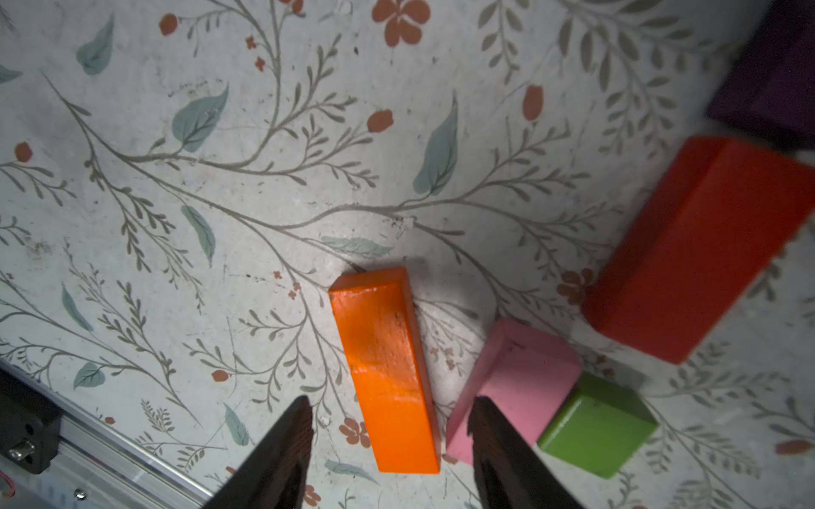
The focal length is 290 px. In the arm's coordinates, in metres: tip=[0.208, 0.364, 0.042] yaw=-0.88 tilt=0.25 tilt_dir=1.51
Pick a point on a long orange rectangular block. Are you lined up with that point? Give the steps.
Long orange rectangular block: at (381, 348)
Where the gripper would land: (406, 373)
Error right in the picture: about -0.009 m
Error up in the picture: about 0.009 m
Picture right, in the arm's axes = (cos(yaw), sin(yaw)) = (cos(-0.88), sin(-0.88)) = (0.637, -0.771)
Picture up, in the arm's axes = (-sin(yaw), cos(yaw)) = (0.771, 0.637)
Move = error right * picture right + error up * picture up = -0.009 * (0.637, -0.771) + 0.009 * (0.771, 0.637) = (0.001, 0.013) m
Goal = tip + move = (0.208, 0.364) + (0.001, 0.013) = (0.209, 0.377) m
Length of the move = sqrt(0.001^2 + 0.013^2) = 0.013 m
Lined up (within 0.02 m)? 0.013 < 0.02, so yes
